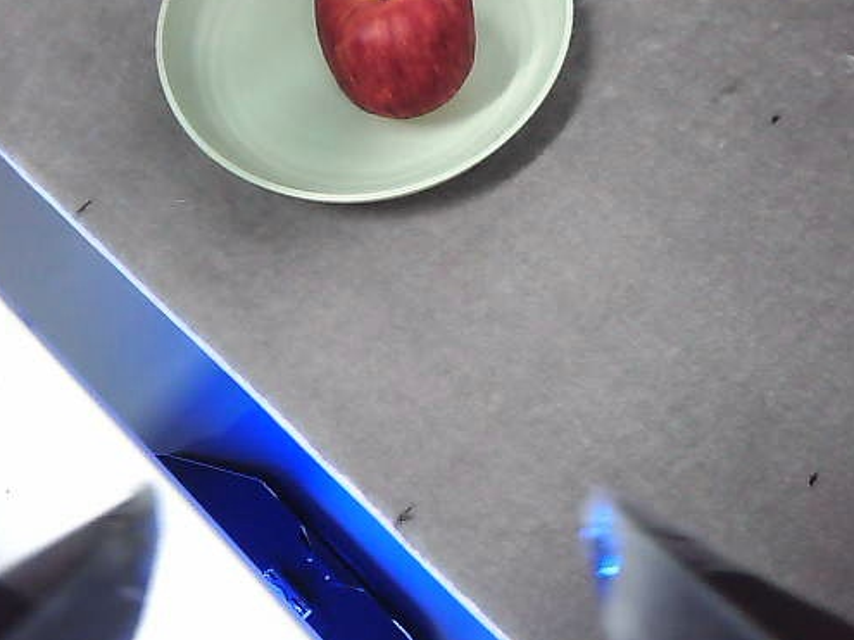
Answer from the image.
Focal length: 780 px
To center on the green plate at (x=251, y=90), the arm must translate left.
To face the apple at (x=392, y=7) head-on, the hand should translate one centimetre right and nine centimetres up.
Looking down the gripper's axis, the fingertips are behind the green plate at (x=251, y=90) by thirty centimetres.
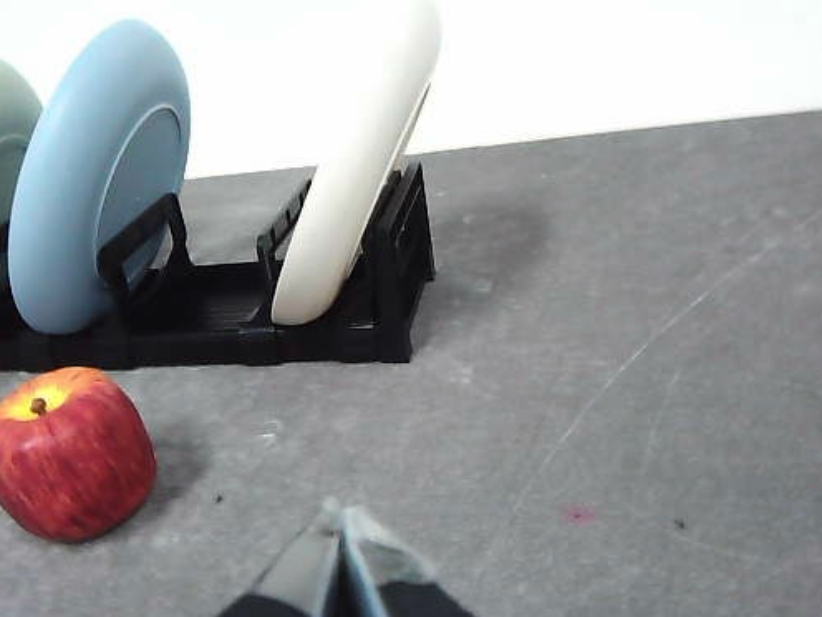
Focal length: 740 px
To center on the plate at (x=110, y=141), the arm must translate left.
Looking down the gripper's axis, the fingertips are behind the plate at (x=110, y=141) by thirty centimetres.
